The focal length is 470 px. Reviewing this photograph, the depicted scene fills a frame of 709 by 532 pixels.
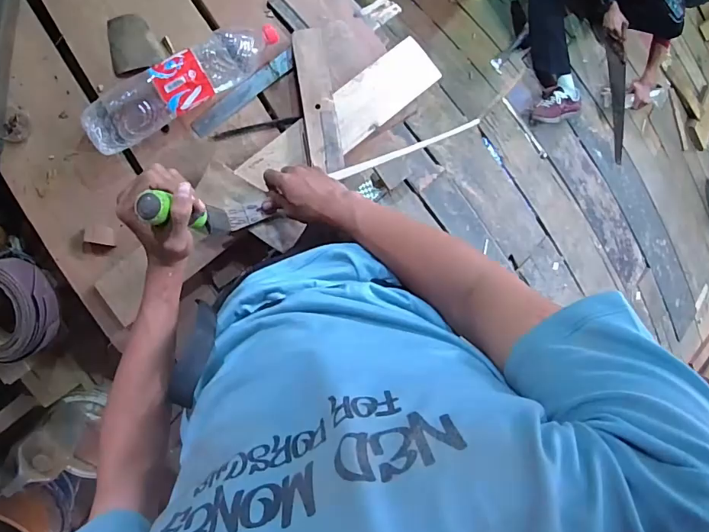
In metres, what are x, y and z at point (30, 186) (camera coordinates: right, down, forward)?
(-0.511, -0.122, 0.612)

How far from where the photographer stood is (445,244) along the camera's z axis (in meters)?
0.440

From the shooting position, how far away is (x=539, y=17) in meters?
1.425

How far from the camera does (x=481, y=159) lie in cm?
153.7

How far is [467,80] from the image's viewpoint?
1.493 m

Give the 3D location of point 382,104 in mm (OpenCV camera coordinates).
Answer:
(53, -253, 724)

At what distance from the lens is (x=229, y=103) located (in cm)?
66.8

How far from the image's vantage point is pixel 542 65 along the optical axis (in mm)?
1512

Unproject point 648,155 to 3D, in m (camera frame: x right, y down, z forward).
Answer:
(1.322, -0.412, 1.717)

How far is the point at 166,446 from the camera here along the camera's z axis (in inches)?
16.51

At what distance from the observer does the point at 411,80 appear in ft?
2.399

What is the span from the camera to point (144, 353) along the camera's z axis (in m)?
0.425

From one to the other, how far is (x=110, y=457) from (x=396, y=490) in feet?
1.088
